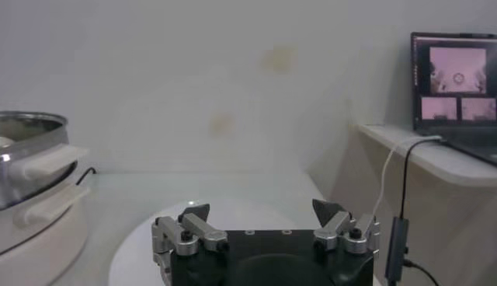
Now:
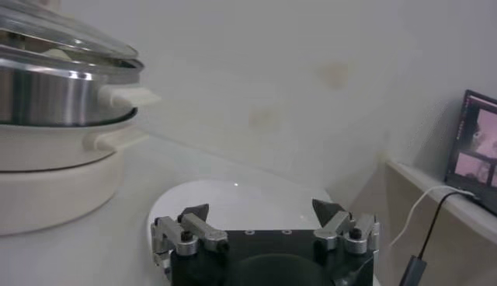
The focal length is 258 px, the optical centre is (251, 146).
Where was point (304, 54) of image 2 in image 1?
[239, 50]
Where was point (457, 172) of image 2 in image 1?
[424, 117]
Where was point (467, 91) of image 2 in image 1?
[412, 34]
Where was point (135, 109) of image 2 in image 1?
[74, 163]
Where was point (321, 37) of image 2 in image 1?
[249, 28]
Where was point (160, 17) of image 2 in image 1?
[88, 60]
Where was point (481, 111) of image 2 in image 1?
[432, 49]
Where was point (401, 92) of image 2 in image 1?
[347, 55]
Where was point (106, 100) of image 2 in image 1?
[18, 176]
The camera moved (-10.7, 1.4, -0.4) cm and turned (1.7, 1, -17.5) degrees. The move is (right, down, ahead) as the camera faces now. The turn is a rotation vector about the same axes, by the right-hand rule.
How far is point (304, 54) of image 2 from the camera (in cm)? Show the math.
In image 1: (239, 50)
Lens distortion: small
With the camera's turn undone = (239, 50) rotated by (-1.7, -1, 17.5) degrees = (263, 59)
Disparity in x = 263 − 304 = -41 px
Pixels from centre = 263 − 251 = 12 px
Depth = (focal length × move right − pixels from centre × move ahead) ÷ disparity = (258 × (-10.7) − 12 × (-0.4)) ÷ (-41) = (-2760.6 − (-4.8)) ÷ (-41) = -2755.8 ÷ (-41) = 67.2 cm
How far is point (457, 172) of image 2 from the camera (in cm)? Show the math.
In image 1: (424, 117)
Lens distortion: small
With the camera's turn undone = (424, 117) rotated by (-1.7, -1, 17.5) degrees = (417, 177)
Disparity in x = 417 − 457 = -40 px
Pixels from centre = 417 − 251 = 166 px
Depth = (focal length × move right − pixels from centre × move ahead) ÷ disparity = (258 × (-10.7) − 166 × (-0.4)) ÷ (-40) = (-2760.6 − (-66.4)) ÷ (-40) = -2694.2 ÷ (-40) = 67.4 cm
